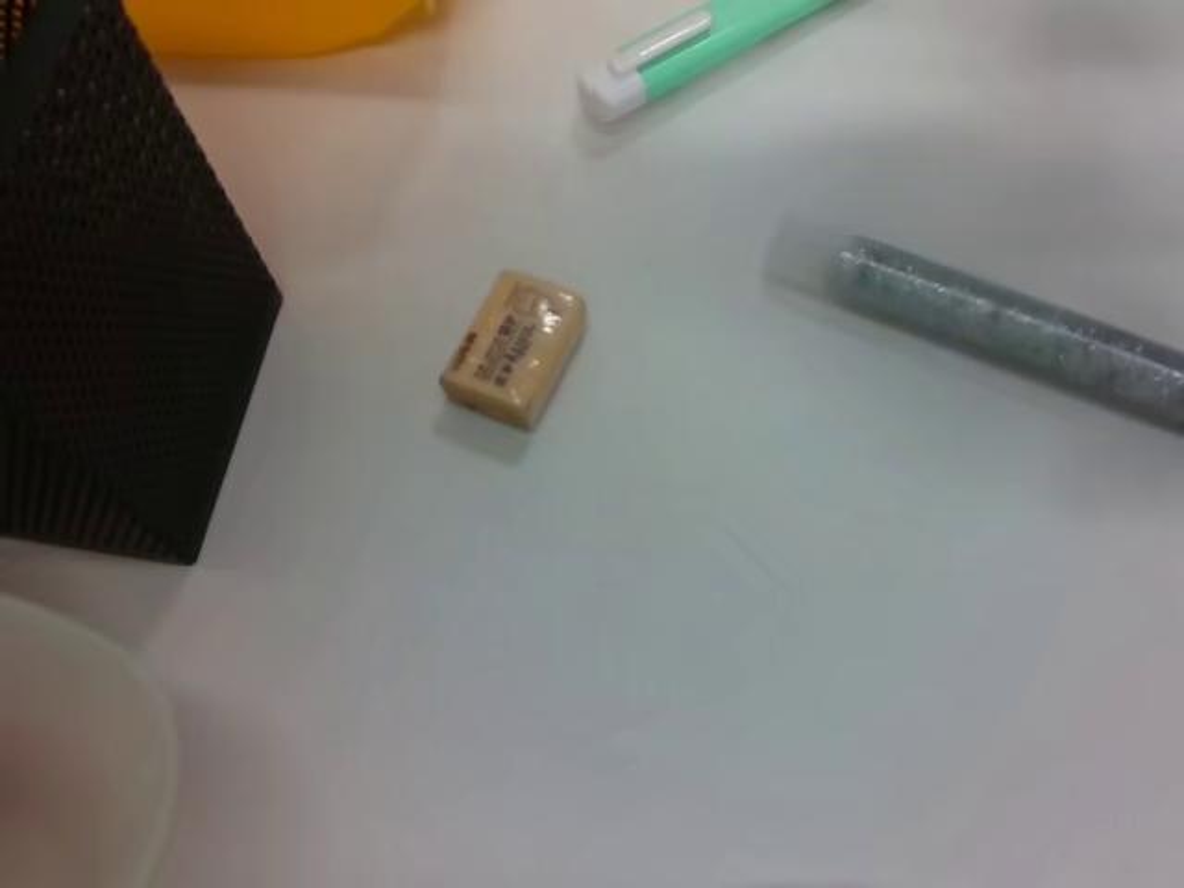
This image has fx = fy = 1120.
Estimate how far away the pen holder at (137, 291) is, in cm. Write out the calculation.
Real size ≈ 10.3 cm
Edge pixels: (140, 45), (140, 555)
Size in pixels = 555 − 45 = 510 px
Distance = focal length × real size / size in pixels = 1120 × 10.3 / 510 = 22.6 cm
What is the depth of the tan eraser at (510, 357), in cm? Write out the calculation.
Real size ≈ 3.4 cm
Edge pixels: (483, 412), (547, 284)
Size in pixels = √((547 − 483)² + (412 − 284)²) = 143 px
Distance = focal length × real size / size in pixels = 1120 × 3.4 / 143 = 26.6 cm
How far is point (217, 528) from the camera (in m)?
0.25
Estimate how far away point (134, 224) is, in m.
0.20
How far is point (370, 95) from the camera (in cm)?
30.3
